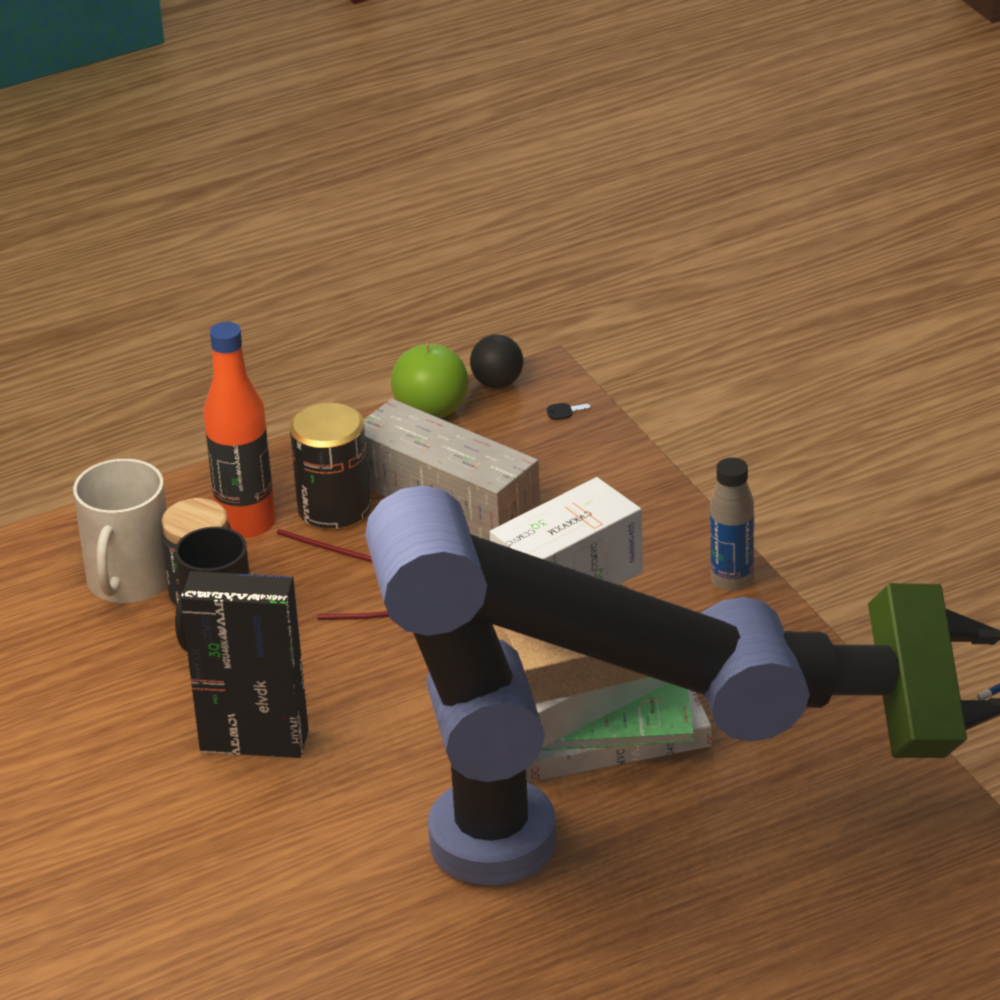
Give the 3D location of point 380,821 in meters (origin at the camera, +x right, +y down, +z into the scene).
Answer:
(-0.108, 0.290, 3.106)

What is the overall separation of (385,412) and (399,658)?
319 millimetres

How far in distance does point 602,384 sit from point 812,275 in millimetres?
406

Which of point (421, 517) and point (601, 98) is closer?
point (421, 517)

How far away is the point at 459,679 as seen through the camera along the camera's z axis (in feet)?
9.557

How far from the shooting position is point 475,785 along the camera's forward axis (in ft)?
9.815

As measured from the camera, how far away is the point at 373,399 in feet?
15.826

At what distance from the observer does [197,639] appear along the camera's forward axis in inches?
122.39

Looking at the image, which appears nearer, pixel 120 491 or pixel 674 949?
pixel 674 949

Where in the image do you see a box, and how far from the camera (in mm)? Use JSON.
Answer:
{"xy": [449, 465], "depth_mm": 3421}

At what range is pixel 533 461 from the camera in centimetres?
342.0

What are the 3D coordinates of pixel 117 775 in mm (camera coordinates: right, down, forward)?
(-352, 254, 3171)

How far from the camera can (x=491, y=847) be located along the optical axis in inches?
118.91

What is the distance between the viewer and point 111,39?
560.8 cm

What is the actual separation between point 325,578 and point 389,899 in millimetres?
466

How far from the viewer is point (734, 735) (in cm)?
297.5

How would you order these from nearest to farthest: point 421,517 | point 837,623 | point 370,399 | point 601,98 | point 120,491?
point 421,517
point 120,491
point 837,623
point 370,399
point 601,98

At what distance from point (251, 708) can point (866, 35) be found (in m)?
2.738
